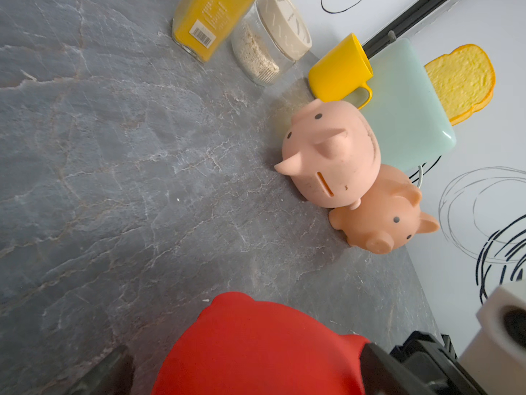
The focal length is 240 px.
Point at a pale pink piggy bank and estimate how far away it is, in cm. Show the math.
Location: (332, 157)
Opposite edges: (286, 136), (378, 170)
Apparent size = sqrt((378 - 286)^2 + (170 - 136)^2) = 98 px
Real size: about 10.5 cm
Distance = focal length * real size / apparent size = 240 * 10.5 / 98 = 25.7 cm
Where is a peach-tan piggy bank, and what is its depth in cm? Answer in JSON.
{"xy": [387, 219], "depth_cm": 29.4}
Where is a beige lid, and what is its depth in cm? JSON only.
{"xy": [281, 18], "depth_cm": 26.3}
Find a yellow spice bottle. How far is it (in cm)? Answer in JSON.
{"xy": [209, 13], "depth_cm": 21.8}
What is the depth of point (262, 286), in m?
0.22
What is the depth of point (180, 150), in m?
0.20
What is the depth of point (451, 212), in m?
0.59
